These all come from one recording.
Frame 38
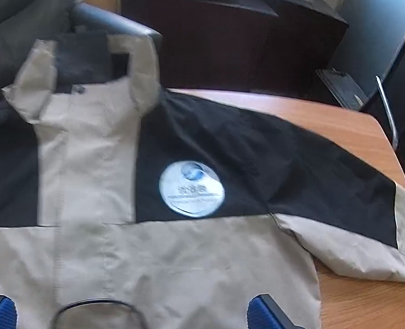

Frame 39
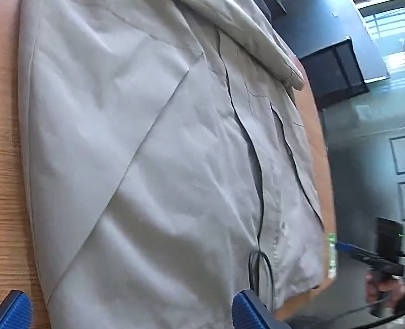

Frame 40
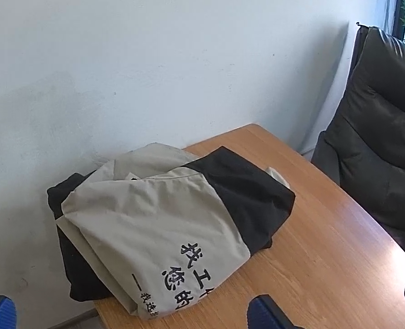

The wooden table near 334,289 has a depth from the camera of 0.51 m.
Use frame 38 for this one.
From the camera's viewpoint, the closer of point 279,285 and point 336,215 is point 279,285.
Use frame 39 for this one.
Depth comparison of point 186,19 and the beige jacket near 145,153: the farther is point 186,19.
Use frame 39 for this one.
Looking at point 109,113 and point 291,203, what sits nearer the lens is point 109,113.
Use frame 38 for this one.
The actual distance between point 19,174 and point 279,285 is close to 0.34 m.
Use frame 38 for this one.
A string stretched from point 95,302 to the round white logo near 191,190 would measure 0.17 m.
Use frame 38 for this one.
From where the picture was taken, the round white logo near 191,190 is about 0.34 m away.
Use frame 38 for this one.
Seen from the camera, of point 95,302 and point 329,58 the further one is point 329,58.
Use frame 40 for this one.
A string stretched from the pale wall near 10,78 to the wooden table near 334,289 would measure 0.75 m.
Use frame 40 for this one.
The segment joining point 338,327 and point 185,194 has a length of 0.40 m.
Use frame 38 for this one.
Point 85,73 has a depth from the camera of 0.41 m.
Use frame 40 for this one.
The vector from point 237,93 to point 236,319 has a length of 0.60 m.
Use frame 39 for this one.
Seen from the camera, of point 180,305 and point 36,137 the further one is point 180,305.
